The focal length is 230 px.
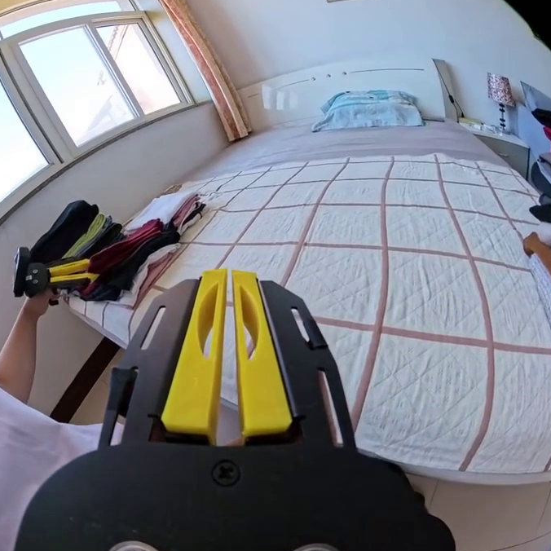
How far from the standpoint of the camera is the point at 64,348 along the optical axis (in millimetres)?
1045

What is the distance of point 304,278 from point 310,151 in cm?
111.0

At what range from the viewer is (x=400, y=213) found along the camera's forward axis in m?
0.603

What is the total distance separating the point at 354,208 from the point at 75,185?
1.590 m

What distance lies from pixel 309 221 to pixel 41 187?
1.533 meters

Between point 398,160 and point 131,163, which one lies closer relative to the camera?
point 398,160

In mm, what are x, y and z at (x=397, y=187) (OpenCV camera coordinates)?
(426, -304, 717)

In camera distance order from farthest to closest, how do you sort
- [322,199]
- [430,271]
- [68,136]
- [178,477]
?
[68,136], [322,199], [430,271], [178,477]

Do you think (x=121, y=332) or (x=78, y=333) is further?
(x=78, y=333)

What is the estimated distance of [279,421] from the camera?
0.189ft

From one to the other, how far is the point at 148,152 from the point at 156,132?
224mm

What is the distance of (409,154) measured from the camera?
3.112 feet

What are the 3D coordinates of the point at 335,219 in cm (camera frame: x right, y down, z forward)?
(17.5, -16.1, 64.9)

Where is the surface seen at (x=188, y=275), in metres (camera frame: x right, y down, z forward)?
(-0.250, -0.002, 0.629)

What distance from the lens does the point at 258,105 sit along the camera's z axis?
2.248 m

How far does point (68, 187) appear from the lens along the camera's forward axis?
999 mm

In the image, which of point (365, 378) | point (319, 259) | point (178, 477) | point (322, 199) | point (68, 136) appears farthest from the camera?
point (68, 136)

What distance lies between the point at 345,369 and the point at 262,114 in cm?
281.1

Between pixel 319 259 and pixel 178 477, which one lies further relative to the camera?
pixel 319 259

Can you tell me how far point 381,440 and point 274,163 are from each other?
135.6 centimetres

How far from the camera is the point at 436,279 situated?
0.409 metres

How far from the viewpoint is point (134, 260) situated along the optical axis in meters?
0.606

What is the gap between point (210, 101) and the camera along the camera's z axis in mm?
2047
